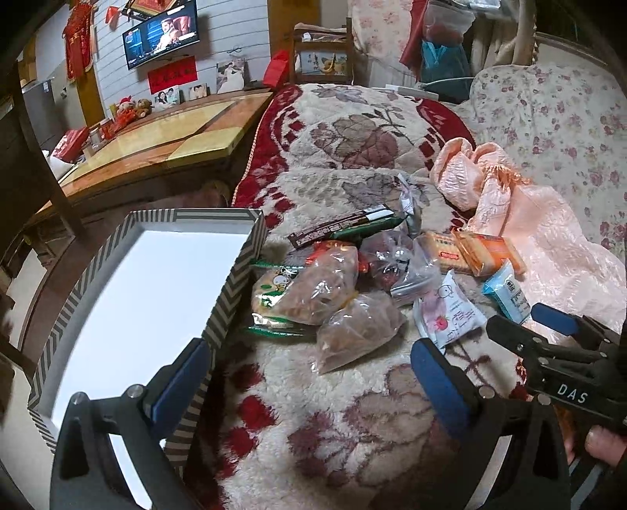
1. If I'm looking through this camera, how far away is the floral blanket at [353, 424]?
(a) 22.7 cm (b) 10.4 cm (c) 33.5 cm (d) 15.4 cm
d
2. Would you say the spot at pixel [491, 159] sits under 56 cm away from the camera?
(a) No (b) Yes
b
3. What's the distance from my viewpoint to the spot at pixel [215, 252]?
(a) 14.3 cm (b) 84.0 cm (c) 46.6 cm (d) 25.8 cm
d
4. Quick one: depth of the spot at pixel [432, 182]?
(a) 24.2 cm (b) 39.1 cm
b
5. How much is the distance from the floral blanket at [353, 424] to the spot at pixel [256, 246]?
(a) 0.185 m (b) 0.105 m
a
